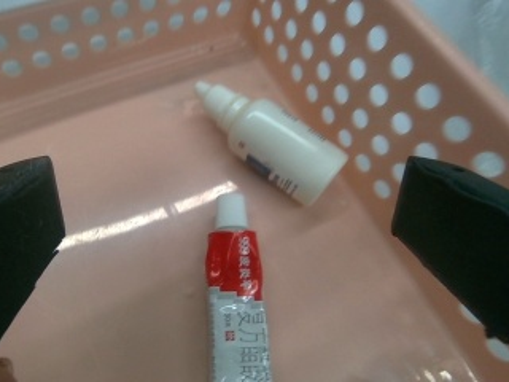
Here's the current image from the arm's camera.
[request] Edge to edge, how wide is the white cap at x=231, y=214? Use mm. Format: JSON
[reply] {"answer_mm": 13}
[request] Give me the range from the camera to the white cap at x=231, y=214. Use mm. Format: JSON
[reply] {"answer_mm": 151}
